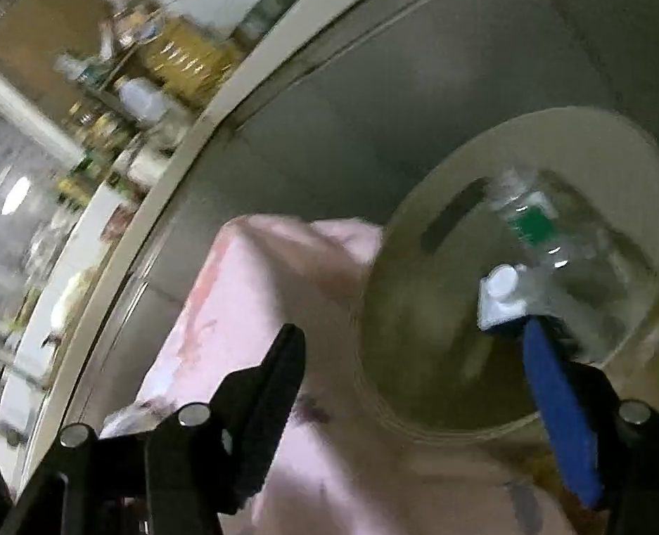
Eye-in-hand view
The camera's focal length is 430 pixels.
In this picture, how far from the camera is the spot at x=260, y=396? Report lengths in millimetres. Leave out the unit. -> 89
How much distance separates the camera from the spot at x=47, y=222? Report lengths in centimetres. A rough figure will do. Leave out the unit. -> 123
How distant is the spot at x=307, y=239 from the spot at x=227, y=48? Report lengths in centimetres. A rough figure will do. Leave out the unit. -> 79
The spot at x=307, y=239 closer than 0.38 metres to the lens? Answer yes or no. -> no
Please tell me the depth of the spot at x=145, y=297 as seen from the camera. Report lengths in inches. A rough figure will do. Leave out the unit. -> 34
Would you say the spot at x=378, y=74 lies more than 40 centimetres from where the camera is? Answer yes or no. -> yes
